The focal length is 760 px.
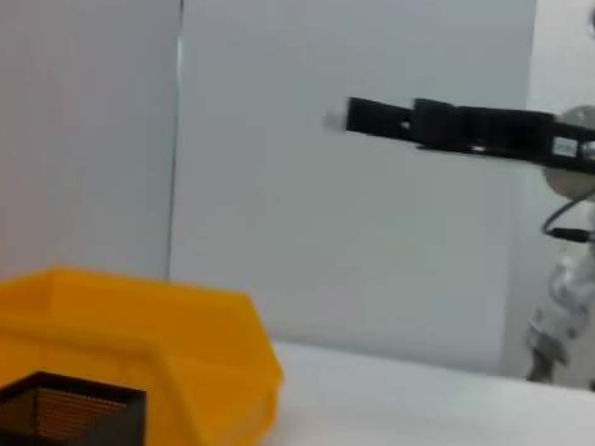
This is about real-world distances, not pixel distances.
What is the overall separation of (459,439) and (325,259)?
28.6cm

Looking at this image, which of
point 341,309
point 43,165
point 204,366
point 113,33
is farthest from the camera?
point 341,309

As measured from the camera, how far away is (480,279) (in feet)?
2.746

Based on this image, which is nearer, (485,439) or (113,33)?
(485,439)

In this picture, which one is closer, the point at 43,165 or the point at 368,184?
the point at 43,165

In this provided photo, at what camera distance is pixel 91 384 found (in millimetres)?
414

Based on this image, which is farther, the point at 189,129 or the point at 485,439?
the point at 189,129

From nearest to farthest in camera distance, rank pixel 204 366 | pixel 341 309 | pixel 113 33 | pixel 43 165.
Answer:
pixel 204 366, pixel 43 165, pixel 113 33, pixel 341 309

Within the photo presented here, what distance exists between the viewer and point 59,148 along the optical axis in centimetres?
70.7

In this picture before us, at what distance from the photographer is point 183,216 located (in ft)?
3.003

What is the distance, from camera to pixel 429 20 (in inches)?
32.39

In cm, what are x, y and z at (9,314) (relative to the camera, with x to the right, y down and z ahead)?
(-18.9, 6.0, 50.2)

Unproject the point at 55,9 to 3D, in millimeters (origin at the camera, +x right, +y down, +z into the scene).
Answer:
(-220, -195, 685)

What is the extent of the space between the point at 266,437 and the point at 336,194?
32.7cm

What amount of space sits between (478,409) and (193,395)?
0.275 m

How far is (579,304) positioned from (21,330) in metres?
1.591

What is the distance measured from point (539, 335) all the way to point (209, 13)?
4.518 feet

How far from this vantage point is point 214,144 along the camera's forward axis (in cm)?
89.7

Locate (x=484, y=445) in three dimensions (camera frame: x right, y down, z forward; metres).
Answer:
(0.152, 0.182, 0.637)

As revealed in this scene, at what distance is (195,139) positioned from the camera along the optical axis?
90.3 cm

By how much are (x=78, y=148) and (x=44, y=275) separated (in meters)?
0.160

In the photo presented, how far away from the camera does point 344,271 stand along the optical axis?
0.871 m

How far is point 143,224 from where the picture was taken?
2.840 ft
